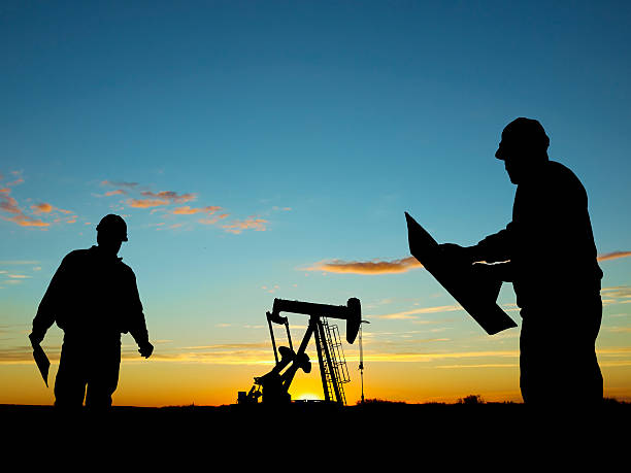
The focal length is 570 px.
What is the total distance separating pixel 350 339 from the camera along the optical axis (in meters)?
15.1

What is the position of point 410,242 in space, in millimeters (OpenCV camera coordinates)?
(661, 43, 3967)

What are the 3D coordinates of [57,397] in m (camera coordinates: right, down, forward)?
(-2.37, 1.48, 5.25)

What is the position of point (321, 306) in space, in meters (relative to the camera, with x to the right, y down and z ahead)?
(0.15, 1.84, 15.02)

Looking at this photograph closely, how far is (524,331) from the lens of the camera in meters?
3.55

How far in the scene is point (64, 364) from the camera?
5227mm

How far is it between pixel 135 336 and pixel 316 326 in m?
9.30

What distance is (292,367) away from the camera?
15.1 metres

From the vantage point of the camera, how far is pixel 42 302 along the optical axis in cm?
540

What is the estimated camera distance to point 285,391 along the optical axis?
15.0 m

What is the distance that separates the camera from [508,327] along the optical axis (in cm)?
341

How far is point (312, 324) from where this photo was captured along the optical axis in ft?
48.7

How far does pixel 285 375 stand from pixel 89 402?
33.0ft

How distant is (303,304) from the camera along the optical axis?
15.1m
